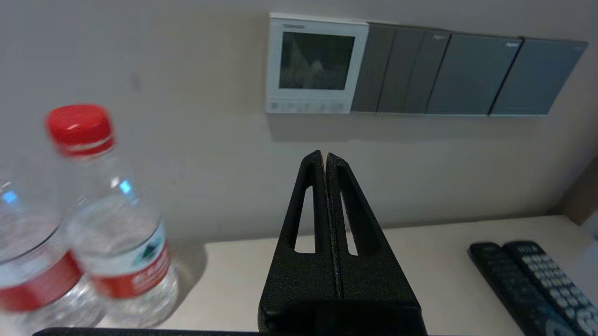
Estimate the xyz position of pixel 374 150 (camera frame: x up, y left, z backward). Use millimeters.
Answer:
(27, -89, -360)

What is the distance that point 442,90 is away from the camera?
30.9 centimetres

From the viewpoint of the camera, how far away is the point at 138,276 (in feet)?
0.772

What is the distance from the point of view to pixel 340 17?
260 mm

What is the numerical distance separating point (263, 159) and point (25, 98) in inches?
8.47

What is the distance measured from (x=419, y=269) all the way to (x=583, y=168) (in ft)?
1.008

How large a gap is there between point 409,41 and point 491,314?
0.299 metres

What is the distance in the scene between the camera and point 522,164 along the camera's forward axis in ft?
1.383

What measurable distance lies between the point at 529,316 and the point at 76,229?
1.365 feet

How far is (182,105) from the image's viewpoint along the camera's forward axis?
28.4cm

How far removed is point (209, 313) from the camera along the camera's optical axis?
304 mm

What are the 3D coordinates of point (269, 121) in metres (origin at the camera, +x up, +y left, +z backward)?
(0.053, 0.031, -0.311)

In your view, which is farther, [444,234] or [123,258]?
[444,234]

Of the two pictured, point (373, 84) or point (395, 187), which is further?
point (395, 187)

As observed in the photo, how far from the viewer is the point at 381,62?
27.9 cm

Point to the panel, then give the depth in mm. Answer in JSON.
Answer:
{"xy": [316, 63], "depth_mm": 267}

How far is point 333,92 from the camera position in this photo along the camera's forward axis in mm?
287
